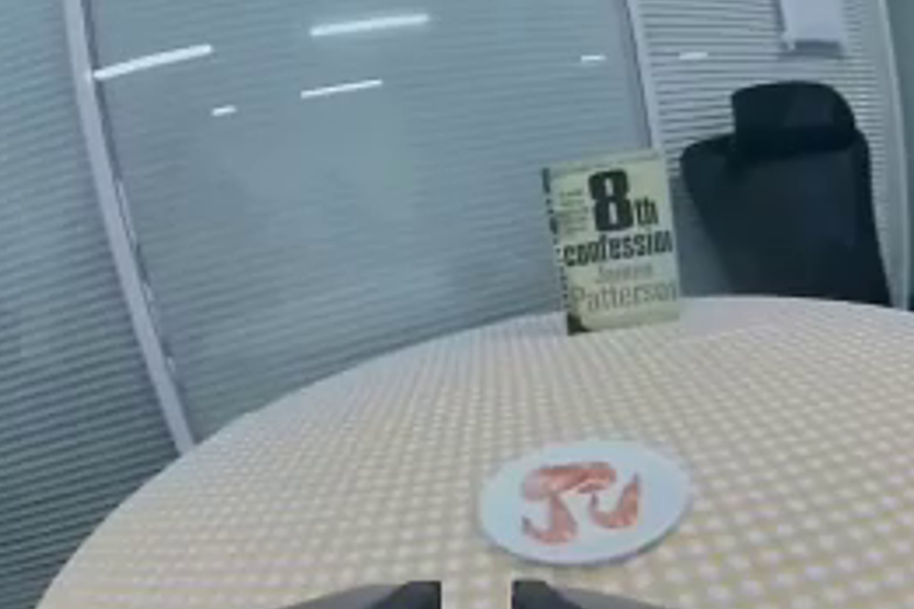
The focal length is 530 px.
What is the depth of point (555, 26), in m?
1.009
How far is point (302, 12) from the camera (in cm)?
85.0
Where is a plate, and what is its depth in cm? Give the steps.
Position in the image: (576, 498)
Edge pixels: (481, 504), (684, 504)
Size in pixels = 684 - 481 = 203 px
True size ≈ 14.9 cm
Distance from the camera = focal length · true size / size in pixels = 530 · 14.9 / 203 = 38.9 cm
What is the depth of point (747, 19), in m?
1.166
